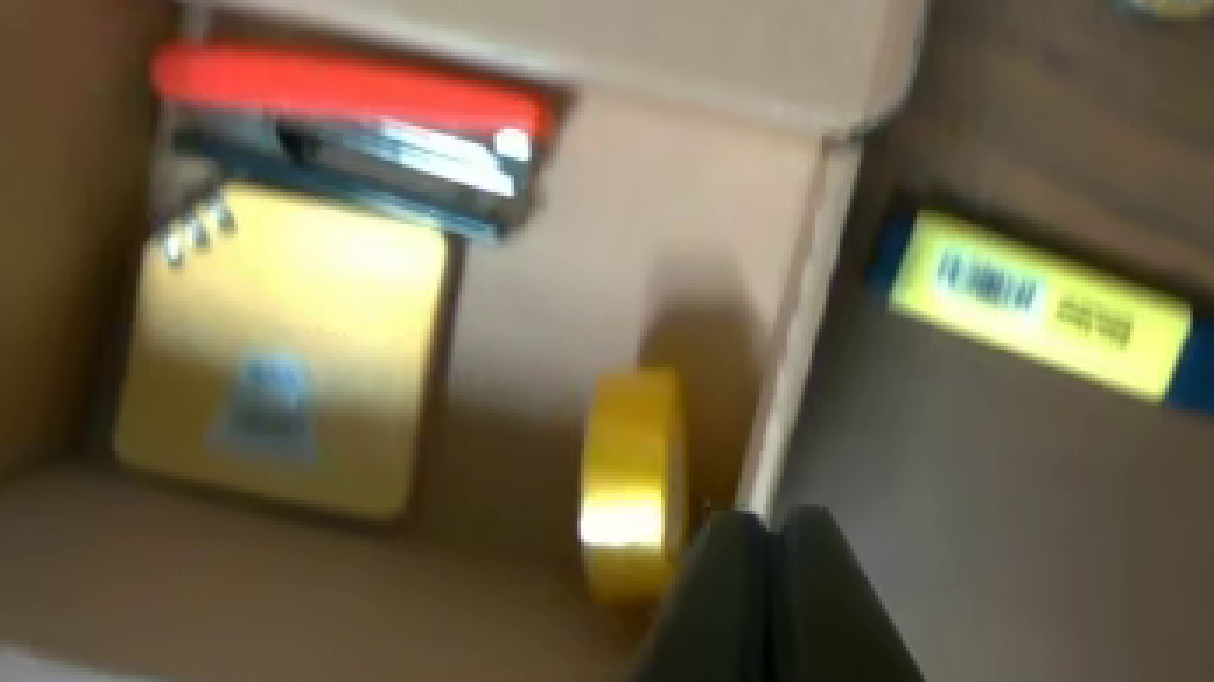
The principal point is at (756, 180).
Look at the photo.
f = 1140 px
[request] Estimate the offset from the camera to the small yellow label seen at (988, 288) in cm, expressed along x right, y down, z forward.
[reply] 6.0, 2.8, 29.3
